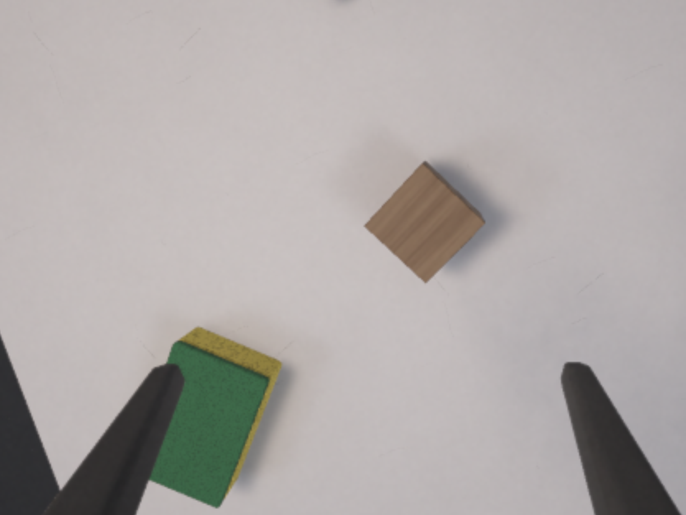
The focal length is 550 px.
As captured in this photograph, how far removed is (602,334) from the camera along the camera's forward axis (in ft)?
1.16

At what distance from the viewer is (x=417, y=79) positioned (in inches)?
13.62

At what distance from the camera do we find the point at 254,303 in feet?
1.30

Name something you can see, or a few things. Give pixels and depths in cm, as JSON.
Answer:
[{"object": "sponge", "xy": [213, 415], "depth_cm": 38.0}, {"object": "block", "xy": [425, 222], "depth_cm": 31.3}]

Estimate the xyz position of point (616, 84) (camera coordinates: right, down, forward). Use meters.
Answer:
(0.170, -0.108, 0.323)

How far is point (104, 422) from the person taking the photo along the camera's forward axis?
1.435 ft

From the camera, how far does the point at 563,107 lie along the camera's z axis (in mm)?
332

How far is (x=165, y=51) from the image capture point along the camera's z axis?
37.3 centimetres

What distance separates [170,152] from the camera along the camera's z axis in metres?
0.39

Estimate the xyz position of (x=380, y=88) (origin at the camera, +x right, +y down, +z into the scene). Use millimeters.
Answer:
(25, -109, 351)

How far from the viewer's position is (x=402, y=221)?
0.32 metres

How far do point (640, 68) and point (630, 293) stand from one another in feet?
0.47
